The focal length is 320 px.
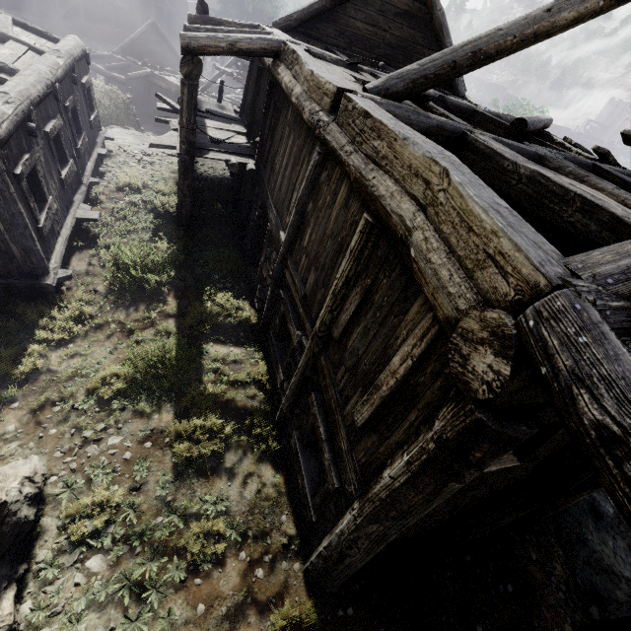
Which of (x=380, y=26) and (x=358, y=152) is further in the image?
(x=380, y=26)

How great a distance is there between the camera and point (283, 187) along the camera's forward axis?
7.27 m

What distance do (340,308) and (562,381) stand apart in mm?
2869

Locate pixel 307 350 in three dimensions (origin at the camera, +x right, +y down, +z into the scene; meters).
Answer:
(-0.14, 0.58, 5.19)

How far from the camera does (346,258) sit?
13.3 feet

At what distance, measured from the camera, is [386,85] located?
4.88 metres

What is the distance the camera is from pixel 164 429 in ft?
19.6

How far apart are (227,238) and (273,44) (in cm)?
552

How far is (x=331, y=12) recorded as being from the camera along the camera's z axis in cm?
1117

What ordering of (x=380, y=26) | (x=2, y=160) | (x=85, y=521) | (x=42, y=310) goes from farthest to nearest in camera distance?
1. (x=380, y=26)
2. (x=42, y=310)
3. (x=2, y=160)
4. (x=85, y=521)

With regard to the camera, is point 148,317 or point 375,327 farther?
point 148,317

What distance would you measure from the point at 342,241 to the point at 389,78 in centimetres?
276

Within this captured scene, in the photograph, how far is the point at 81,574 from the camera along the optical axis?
4.34m

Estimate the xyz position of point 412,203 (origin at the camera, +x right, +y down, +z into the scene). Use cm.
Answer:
(96, -110, 312)

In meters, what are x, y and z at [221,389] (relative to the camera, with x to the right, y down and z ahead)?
(-2.00, 1.58, 6.70)

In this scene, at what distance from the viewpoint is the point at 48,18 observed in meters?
31.2

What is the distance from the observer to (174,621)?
13.9 ft

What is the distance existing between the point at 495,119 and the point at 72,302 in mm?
12738

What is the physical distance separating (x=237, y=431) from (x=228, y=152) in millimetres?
8302

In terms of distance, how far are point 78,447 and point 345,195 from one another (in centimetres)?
604

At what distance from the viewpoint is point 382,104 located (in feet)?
15.8

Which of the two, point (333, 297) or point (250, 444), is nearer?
point (333, 297)

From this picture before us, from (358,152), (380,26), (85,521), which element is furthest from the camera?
(380,26)
